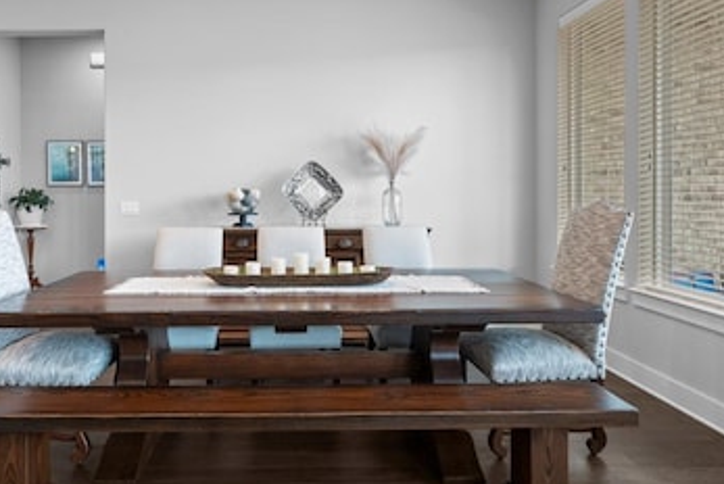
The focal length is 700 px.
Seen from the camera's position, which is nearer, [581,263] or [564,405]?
[564,405]

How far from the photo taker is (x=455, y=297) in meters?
2.79

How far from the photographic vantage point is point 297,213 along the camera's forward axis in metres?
5.59

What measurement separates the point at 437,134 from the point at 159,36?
236cm

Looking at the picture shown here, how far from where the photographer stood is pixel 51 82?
6484 millimetres

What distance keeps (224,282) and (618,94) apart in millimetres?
2831

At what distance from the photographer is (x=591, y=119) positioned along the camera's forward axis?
16.0 feet

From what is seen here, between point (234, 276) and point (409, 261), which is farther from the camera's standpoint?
point (409, 261)

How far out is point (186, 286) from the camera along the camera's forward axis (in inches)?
117

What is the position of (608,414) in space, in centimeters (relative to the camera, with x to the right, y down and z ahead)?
(72, 50, 222)

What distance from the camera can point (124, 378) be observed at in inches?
106

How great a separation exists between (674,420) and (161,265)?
2689 millimetres

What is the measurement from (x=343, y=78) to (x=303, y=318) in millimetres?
3516

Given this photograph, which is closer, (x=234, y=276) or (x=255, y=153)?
(x=234, y=276)

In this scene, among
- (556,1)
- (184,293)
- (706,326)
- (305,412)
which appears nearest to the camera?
(305,412)

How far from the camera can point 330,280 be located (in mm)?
2980

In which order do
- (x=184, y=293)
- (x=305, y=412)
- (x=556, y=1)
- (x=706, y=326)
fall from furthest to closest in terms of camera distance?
1. (x=556, y=1)
2. (x=706, y=326)
3. (x=184, y=293)
4. (x=305, y=412)

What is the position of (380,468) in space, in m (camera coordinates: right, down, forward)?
(0.06, 0.88, 2.85)

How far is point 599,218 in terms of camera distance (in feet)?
10.4

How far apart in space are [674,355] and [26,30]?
506 centimetres

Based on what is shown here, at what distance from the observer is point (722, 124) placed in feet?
11.2

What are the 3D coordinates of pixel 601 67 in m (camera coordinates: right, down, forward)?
(1.54, -1.14, 4.67)

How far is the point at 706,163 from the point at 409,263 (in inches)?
60.6
